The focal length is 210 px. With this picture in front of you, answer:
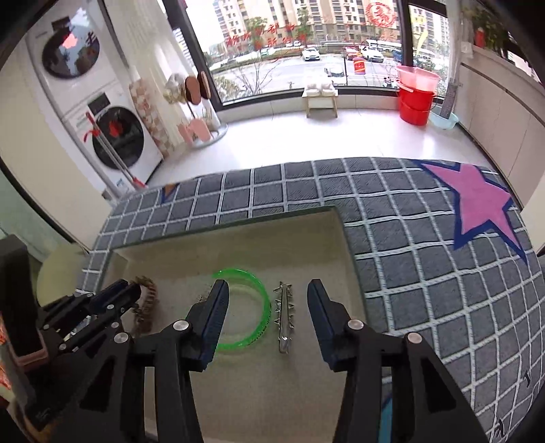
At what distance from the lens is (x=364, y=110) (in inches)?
55.91

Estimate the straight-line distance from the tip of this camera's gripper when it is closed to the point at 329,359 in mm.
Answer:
66

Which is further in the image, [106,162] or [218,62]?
[218,62]

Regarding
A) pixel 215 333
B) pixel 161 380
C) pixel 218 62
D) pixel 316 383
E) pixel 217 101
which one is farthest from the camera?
pixel 217 101

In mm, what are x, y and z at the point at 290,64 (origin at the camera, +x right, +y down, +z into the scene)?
(198, -1397, 1316)

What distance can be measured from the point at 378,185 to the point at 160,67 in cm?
182.6

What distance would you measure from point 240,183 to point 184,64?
1.709m

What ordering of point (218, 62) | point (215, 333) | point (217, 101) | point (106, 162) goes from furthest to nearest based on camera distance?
1. point (217, 101)
2. point (218, 62)
3. point (106, 162)
4. point (215, 333)

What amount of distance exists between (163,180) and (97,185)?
0.532 m

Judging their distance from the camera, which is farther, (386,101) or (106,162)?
(386,101)

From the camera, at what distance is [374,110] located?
1.402 m

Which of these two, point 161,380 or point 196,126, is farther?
point 196,126

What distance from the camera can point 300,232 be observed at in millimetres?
200

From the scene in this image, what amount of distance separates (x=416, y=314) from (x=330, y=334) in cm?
13.1

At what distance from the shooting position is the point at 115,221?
1.061 feet

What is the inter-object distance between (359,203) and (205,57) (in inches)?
74.85

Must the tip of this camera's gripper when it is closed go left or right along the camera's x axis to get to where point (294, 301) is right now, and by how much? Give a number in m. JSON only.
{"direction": "right", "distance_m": 0.023}

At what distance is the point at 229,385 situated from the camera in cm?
14.2

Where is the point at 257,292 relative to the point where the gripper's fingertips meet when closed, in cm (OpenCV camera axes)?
(-1.0, 1.9, 5.8)

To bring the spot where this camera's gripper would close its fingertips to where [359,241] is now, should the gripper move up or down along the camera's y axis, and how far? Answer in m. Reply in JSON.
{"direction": "up", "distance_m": 0.028}

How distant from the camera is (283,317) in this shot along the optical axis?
0.542 feet

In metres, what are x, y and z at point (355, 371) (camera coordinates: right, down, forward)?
(0.028, 0.045, 0.052)

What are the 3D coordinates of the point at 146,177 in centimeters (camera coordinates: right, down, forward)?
(-95.3, -43.6, 143.0)

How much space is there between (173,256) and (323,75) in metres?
1.857

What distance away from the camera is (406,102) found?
1.108 meters

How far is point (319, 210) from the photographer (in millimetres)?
190

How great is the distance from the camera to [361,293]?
5.44 inches
